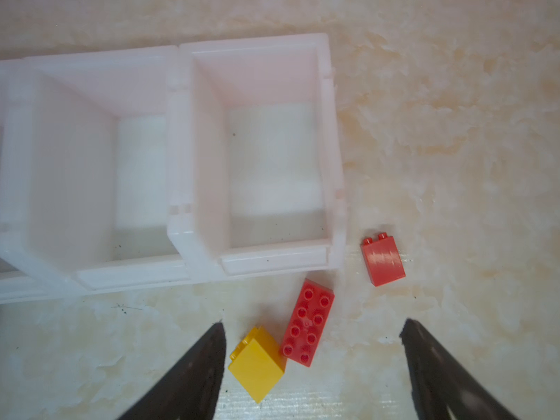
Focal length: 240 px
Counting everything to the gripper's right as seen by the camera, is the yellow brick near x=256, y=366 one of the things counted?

no

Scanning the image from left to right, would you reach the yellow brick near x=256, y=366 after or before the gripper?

before

